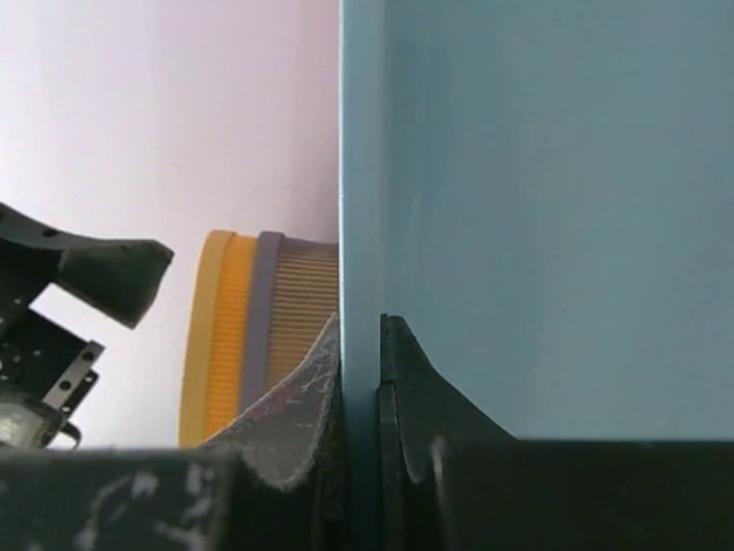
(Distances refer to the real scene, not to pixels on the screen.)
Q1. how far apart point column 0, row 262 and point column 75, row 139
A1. 422 millimeters

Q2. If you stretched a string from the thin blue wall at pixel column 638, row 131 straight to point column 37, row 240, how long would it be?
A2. 302 millimeters

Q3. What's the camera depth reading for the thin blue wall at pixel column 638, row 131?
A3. 183 millimeters

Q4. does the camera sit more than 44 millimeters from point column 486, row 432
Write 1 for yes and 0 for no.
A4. 1

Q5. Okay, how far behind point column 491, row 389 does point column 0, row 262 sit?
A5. 150 millimeters

